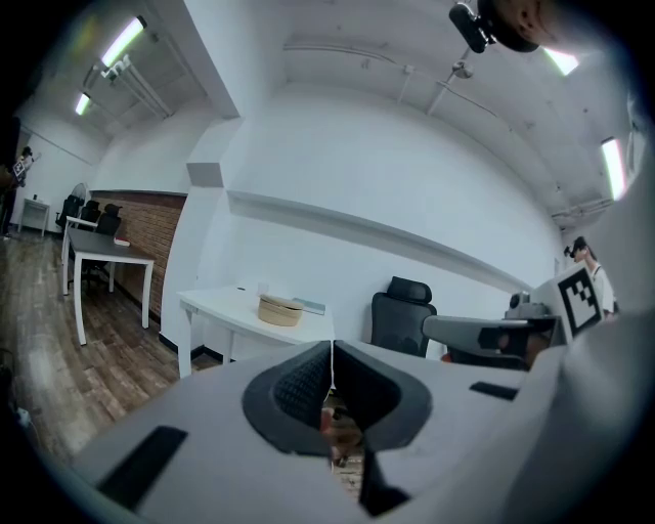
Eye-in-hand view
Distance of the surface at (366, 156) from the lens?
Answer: 112.2 centimeters
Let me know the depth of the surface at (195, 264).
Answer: 99.3 centimeters
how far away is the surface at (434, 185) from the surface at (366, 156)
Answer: 64.3 centimeters
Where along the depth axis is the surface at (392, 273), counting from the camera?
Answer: 121.0 centimeters
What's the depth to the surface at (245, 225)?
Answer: 121.6 centimeters
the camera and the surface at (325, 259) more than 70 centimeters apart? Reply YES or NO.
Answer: YES
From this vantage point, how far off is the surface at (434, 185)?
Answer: 111.8 centimeters
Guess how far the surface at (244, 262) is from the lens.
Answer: 119.1 centimeters
